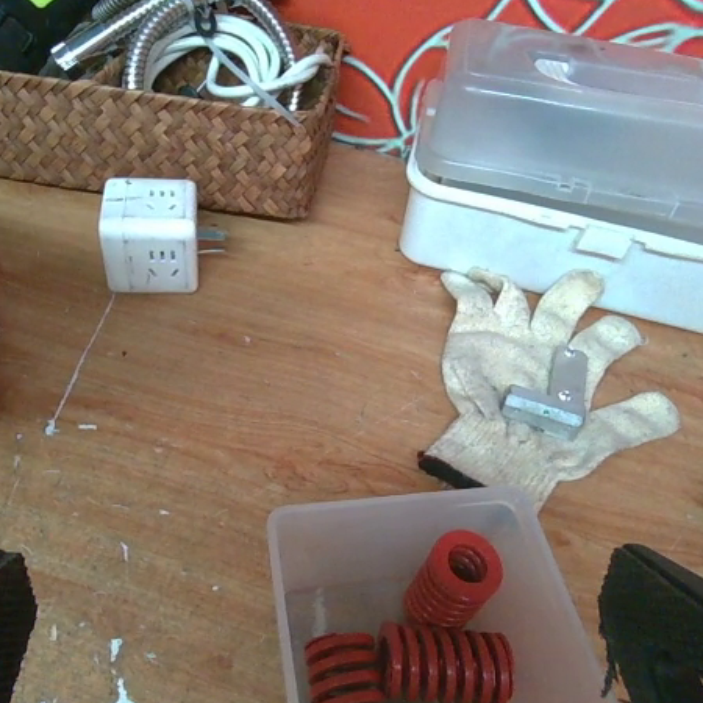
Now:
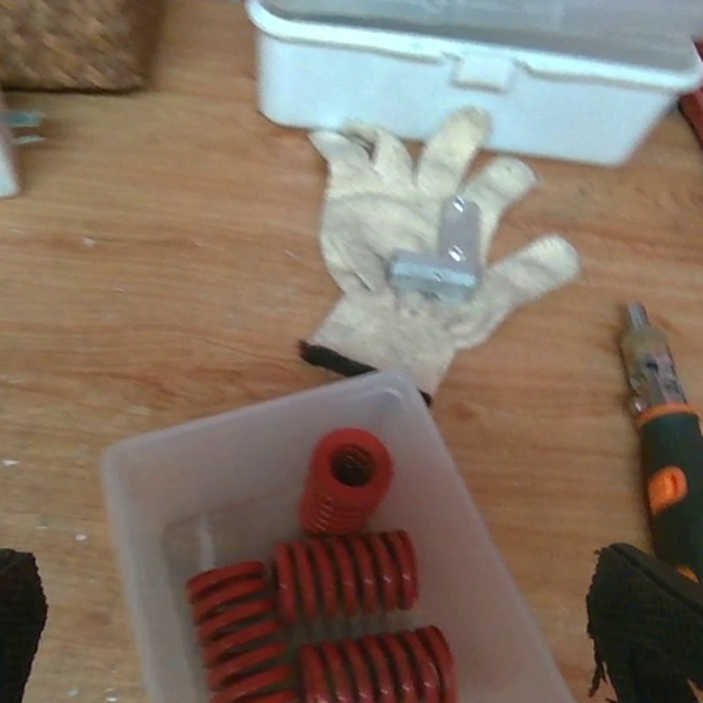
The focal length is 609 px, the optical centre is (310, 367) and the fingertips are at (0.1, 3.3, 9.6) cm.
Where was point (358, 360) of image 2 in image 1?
[469, 475]
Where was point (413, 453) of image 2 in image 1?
[521, 565]
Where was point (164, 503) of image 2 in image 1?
[300, 570]
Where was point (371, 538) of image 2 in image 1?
[473, 635]
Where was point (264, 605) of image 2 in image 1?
[372, 675]
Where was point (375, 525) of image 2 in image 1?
[478, 625]
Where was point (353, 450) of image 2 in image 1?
[467, 552]
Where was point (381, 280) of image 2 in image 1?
[495, 408]
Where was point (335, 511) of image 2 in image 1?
[445, 603]
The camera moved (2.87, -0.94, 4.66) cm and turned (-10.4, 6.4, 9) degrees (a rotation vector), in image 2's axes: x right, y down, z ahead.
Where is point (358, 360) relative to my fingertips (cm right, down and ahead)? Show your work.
Match in image 1: (469, 475)
Lens distortion: small
Without the rotation = (469, 475) rotated by (10.4, -6.4, -9) degrees = (403, 343)
Shift in x = 403 - 358 = 45 px
Pixels from centre = 403 - 310 = 93 px
Depth = (focal length · move right - pixels from centre · move ahead) / shift = (609 · 2.87 - 93 · 4.66) / 45 = (1747.83 - 433.38) / 45 = 1314.45 / 45 = 29.2 cm
Right of the camera = (x - centre x) · depth / focal length = (358 - 310) · 29.2 / 609 = 2.3 cm
Down from the camera = (y - centre y) · depth / focal length = (360 - 367) · 29.2 / 609 = -0.3 cm
Offset = (right, down, depth) - fingertips = (2.3, -0.3, 29.2) - (0.1, 3.3, 9.6) = (2.2, -3.6, 19.6) cm
Between the fingers? no
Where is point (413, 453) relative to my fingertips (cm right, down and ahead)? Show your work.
Match in image 1: (521, 565)
Lens distortion: small
Without the rotation = (521, 565) rotated by (10.4, -6.4, -9) degrees = (459, 417)
Shift in x = 459 - 413 = 46 px
Pixels from centre = 459 - 310 = 149 px
Depth = (focal length · move right - pixels from centre · move ahead) / shift = (609 · 2.87 - 149 · 4.66) / 46 = (1747.83 - 694.34) / 46 = 1053.49 / 46 = 22.9 cm
Right of the camera = (x - centre x) · depth / focal length = (413 - 310) · 22.9 / 609 = 3.9 cm
Down from the camera = (y - centre y) · depth / focal length = (453 - 367) · 22.9 / 609 = 3.2 cm
Offset = (right, down, depth) - fingertips = (3.9, 3.2, 22.9) - (0.1, 3.3, 9.6) = (3.8, -0.1, 13.3) cm
Between the fingers? no
